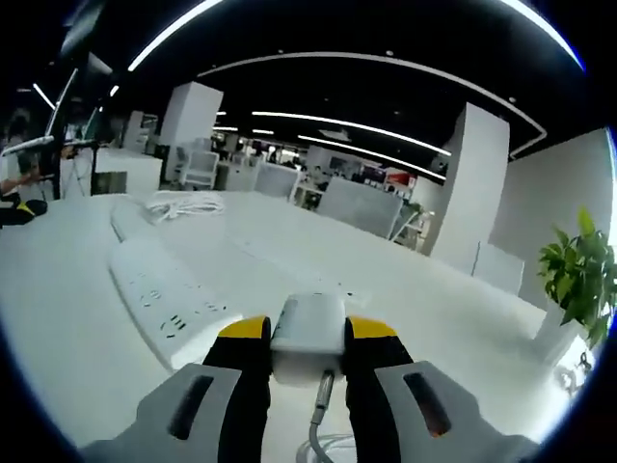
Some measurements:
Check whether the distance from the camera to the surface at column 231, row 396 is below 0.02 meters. No
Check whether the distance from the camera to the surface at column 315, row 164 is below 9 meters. Yes
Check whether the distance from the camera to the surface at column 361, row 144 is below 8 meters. Yes
